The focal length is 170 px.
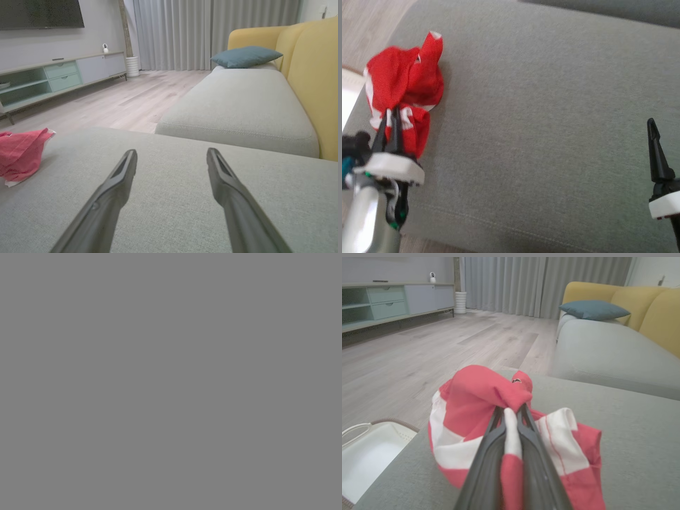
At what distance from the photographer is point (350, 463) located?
473 mm

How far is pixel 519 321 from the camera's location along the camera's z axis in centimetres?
307.1

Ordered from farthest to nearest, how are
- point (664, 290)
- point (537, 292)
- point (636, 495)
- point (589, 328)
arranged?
1. point (537, 292)
2. point (664, 290)
3. point (589, 328)
4. point (636, 495)

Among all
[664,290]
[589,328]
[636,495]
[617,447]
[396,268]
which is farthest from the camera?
[396,268]

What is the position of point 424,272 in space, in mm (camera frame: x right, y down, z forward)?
(-1264, -1633, 2525)

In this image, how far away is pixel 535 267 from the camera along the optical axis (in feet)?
10.539

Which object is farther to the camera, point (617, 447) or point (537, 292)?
point (537, 292)

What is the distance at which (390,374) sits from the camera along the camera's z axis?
3.731 feet

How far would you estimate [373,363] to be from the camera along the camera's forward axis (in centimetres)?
126.7

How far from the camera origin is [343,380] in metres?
1.033

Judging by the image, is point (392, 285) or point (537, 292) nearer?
point (392, 285)

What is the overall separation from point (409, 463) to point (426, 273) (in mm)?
3107

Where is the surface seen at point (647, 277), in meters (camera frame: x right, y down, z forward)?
(1.694, -1.326, 2.104)

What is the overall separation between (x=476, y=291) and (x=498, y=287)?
0.490m

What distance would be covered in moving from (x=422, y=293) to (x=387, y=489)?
2.496m

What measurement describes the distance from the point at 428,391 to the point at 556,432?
41.60 inches

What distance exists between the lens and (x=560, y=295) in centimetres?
333.5

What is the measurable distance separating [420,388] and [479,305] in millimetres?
3261

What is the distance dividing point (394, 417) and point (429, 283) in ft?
6.897

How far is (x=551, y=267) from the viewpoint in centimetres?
317.4

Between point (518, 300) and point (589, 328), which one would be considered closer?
point (589, 328)

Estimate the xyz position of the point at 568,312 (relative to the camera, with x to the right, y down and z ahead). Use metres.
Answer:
(0.572, -0.705, 1.742)

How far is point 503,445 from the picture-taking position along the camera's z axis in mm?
71
